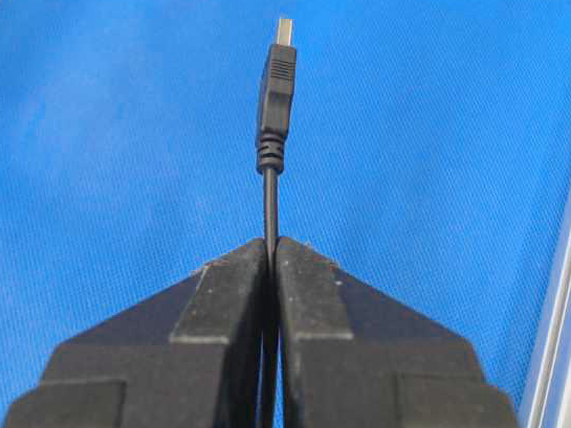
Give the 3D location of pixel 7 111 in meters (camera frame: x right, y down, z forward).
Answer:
(-0.101, -0.037, 0.248)

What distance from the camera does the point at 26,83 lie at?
0.25 meters

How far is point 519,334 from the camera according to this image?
224mm

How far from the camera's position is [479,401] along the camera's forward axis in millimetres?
71

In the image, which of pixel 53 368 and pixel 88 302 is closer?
pixel 53 368

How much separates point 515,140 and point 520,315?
0.218ft

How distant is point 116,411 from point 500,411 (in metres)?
0.04

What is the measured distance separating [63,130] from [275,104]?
110 mm

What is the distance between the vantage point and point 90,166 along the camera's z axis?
0.24m

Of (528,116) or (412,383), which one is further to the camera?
(528,116)

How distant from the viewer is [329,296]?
0.341 ft

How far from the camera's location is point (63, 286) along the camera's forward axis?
0.725ft

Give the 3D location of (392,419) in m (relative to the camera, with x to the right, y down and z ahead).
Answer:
(0.011, 0.021, 0.069)

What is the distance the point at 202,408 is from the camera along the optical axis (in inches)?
2.69

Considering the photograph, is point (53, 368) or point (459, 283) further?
point (459, 283)

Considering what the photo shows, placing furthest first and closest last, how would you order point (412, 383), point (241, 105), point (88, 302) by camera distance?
point (241, 105) > point (88, 302) > point (412, 383)

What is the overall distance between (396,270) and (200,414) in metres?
0.17

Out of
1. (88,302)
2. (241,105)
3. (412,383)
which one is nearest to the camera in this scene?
(412,383)

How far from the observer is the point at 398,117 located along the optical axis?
0.834ft

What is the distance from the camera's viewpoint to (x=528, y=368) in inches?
8.52

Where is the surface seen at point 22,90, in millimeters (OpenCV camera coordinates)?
(-97, -46, 252)

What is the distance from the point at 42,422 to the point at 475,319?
18.1 centimetres

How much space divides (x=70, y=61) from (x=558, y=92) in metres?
0.19
